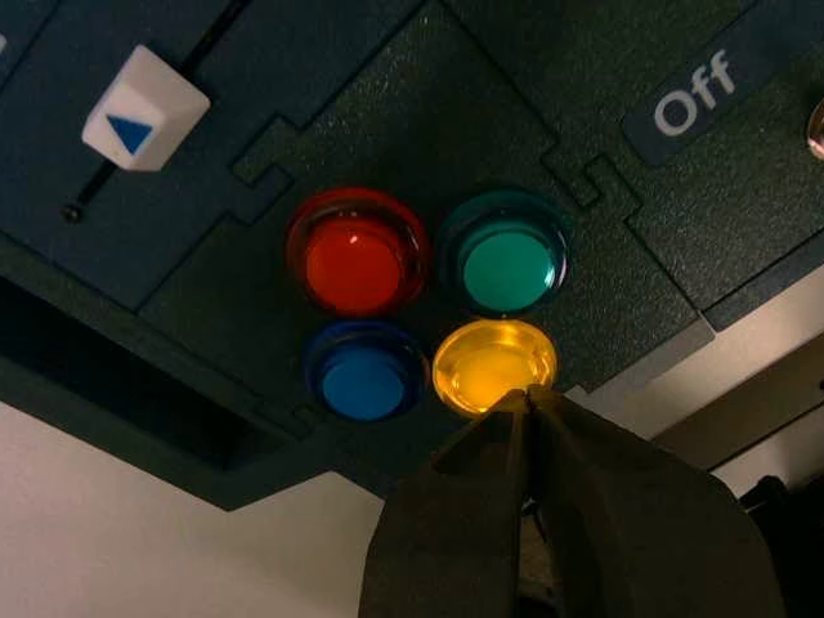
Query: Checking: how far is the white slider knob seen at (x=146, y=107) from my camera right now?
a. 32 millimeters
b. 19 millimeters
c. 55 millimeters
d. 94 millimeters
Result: d
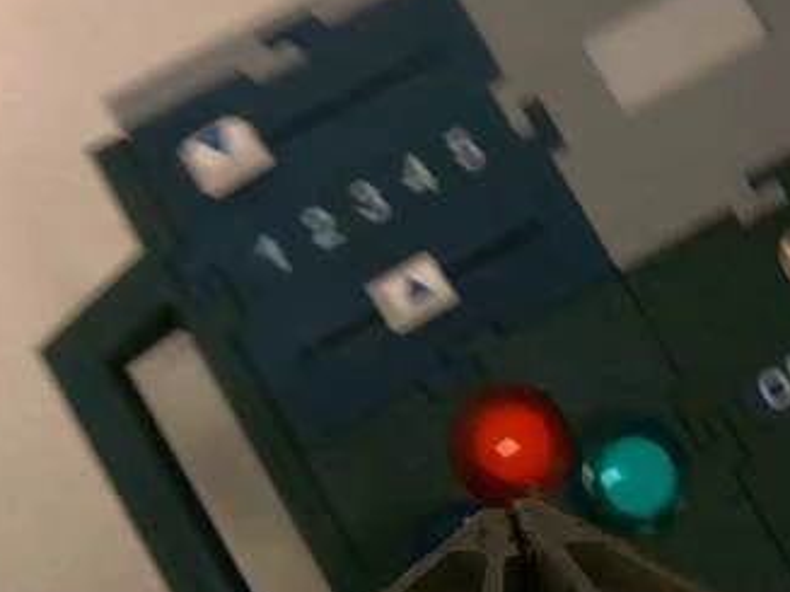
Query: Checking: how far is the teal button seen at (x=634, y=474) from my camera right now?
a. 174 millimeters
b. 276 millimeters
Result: b
